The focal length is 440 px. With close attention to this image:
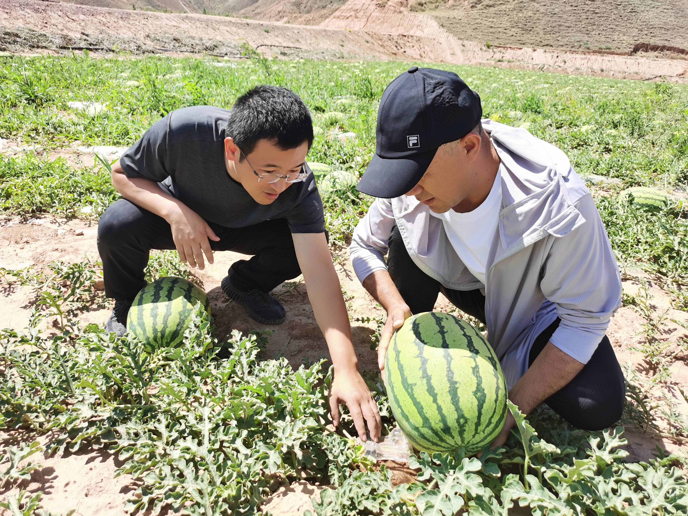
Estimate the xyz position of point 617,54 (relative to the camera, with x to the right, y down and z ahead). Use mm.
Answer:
(26668, -19870, 43031)

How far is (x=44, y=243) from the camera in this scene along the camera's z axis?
3355 millimetres

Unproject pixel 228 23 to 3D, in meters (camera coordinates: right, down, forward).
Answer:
(-8.55, -17.35, 32.66)

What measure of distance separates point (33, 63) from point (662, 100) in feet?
44.0

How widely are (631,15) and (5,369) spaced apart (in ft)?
209

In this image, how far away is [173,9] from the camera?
6284 centimetres

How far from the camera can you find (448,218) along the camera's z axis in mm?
2072

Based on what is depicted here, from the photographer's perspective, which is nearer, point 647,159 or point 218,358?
point 218,358

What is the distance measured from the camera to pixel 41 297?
9.16 feet

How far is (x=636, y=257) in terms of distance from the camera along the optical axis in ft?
11.4

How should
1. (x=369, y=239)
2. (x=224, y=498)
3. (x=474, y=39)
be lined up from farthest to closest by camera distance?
(x=474, y=39) → (x=369, y=239) → (x=224, y=498)

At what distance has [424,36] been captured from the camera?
47.8m

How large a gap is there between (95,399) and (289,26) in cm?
4050

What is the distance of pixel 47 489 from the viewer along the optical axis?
1.74 metres

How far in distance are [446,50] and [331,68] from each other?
3644cm

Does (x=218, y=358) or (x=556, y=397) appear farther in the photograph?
(x=218, y=358)

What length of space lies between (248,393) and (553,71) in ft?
113

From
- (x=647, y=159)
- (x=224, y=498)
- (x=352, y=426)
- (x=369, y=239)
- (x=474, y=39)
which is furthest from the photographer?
(x=474, y=39)

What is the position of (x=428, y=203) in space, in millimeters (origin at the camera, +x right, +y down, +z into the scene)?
(347, -226, 1817)

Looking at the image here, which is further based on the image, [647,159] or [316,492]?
[647,159]

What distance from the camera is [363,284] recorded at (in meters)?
2.33

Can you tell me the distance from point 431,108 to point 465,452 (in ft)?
4.29

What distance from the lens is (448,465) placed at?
1607 mm
